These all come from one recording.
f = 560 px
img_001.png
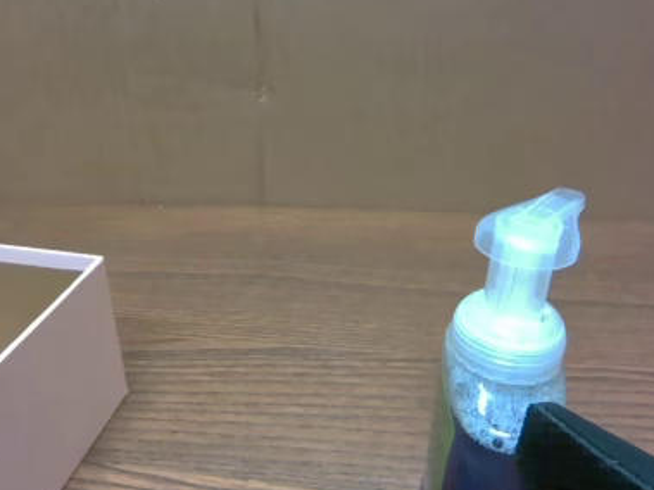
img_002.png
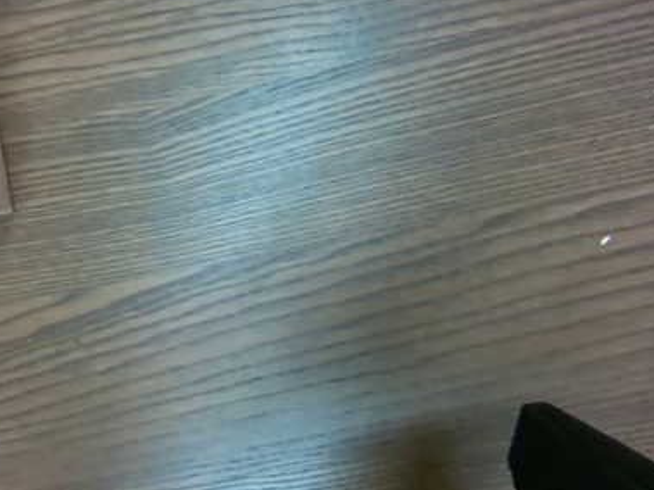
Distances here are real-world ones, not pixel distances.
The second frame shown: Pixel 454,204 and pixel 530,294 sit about 6.0 centimeters from each other.
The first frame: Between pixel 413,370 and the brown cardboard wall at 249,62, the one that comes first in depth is pixel 413,370.
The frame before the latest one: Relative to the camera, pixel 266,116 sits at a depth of 58.4 centimeters.
